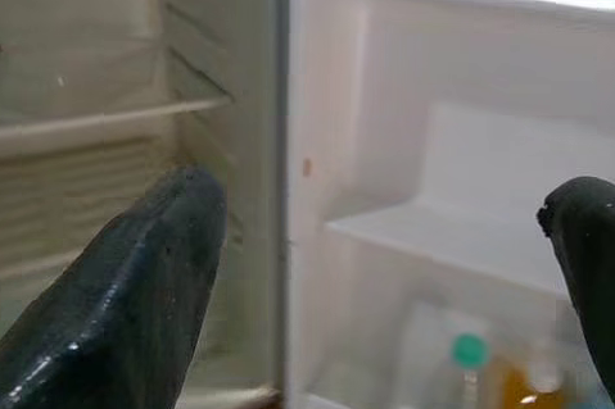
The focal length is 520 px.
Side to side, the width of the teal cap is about 0.033 meters.
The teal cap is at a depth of 0.477 meters.
